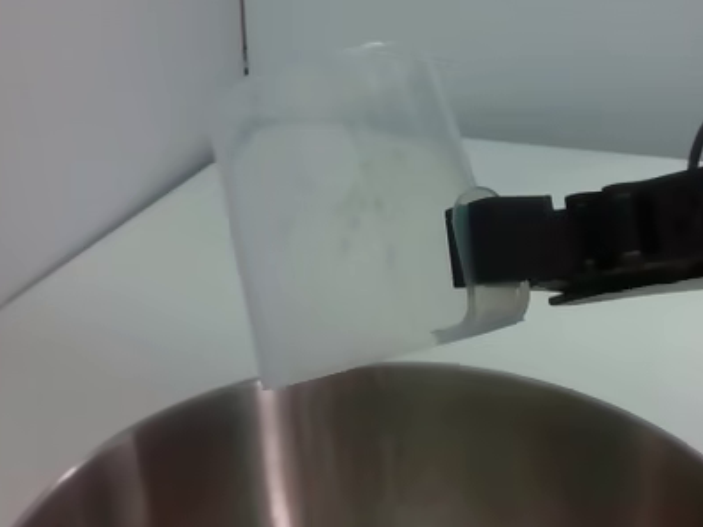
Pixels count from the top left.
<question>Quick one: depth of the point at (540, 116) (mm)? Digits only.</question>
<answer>867</answer>
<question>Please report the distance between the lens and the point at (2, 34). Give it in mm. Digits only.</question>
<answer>594</answer>
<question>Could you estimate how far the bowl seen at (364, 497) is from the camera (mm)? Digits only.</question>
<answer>387</answer>
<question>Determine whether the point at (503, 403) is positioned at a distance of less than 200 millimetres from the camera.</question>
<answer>no</answer>
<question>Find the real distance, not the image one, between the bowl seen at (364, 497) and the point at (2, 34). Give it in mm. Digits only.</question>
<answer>354</answer>
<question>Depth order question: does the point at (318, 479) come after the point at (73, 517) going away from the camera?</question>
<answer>yes</answer>
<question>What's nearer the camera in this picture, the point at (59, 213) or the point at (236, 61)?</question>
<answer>point at (59, 213)</answer>
